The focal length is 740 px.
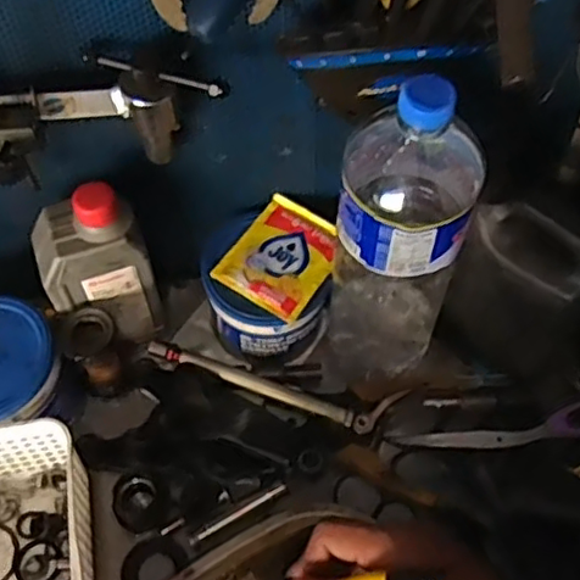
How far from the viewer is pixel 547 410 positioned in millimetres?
632

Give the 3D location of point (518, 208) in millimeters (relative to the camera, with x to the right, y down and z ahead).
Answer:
(159, -56, 511)

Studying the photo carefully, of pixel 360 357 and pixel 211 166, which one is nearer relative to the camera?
pixel 211 166

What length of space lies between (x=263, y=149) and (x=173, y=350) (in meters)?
0.186

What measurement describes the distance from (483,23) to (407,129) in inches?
3.97

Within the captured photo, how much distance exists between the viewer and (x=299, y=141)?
1.858 feet

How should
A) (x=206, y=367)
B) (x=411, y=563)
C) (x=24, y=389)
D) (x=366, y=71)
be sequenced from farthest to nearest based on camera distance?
(x=206, y=367), (x=24, y=389), (x=366, y=71), (x=411, y=563)

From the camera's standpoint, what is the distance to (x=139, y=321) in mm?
640

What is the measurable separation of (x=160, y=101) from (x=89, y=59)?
1.98 inches

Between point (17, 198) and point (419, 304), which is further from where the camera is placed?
point (419, 304)

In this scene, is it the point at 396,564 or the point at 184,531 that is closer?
the point at 396,564

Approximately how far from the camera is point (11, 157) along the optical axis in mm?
456

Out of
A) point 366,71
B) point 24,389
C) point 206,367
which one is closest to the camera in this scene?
point 366,71

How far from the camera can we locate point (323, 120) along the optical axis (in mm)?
550

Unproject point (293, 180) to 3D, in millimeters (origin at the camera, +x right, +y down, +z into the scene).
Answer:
(3, -90, 605)

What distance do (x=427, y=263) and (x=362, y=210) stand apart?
0.205ft

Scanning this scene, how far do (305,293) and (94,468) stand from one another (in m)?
0.221

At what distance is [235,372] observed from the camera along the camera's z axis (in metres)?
0.626

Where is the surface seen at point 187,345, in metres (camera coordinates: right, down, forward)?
(-0.092, 0.049, 0.661)

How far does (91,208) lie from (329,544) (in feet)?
0.911

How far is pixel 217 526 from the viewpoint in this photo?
569mm

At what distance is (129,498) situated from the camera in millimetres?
573

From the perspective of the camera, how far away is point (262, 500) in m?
0.577
